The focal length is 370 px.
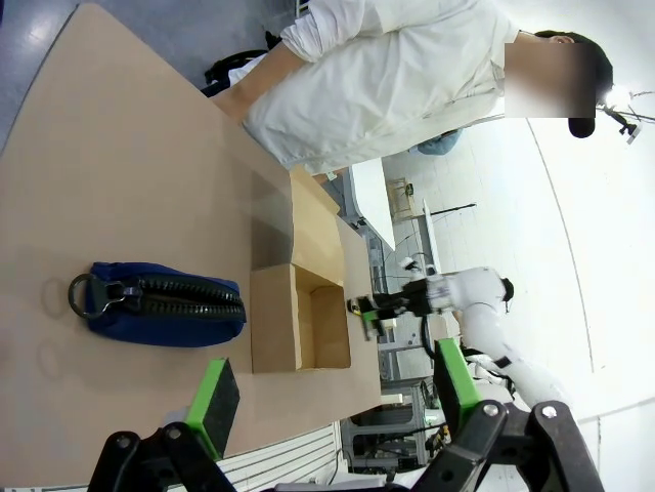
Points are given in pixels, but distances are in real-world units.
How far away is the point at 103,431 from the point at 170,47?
189.4cm

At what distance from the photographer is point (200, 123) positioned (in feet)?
1.902

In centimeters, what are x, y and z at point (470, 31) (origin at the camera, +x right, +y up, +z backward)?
(27.8, 43.2, -60.2)

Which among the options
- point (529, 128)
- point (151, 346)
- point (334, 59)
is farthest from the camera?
point (529, 128)

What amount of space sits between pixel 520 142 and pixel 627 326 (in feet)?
8.444

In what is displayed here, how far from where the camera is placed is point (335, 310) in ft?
2.682

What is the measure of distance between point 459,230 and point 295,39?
12.872 ft

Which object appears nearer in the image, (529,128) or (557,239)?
(557,239)

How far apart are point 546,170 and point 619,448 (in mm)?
3407

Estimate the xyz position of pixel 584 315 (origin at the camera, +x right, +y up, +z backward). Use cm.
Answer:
(281.3, -69.8, -335.5)

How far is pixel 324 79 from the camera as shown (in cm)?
70.9

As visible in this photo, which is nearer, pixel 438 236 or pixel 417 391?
pixel 417 391

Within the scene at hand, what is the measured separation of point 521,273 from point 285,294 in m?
3.903

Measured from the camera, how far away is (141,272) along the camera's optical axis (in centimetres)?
33.9

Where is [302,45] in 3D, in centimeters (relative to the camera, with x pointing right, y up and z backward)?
(-5.1, 39.8, -64.2)

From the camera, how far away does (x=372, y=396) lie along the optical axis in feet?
3.646

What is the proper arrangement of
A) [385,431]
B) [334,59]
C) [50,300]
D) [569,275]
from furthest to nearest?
[569,275] > [385,431] > [334,59] > [50,300]

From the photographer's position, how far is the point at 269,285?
2.047 ft

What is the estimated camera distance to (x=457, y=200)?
432.6 centimetres

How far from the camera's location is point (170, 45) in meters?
1.611

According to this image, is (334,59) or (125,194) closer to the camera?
(125,194)

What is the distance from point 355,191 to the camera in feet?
4.549

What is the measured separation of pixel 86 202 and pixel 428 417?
8.442 ft
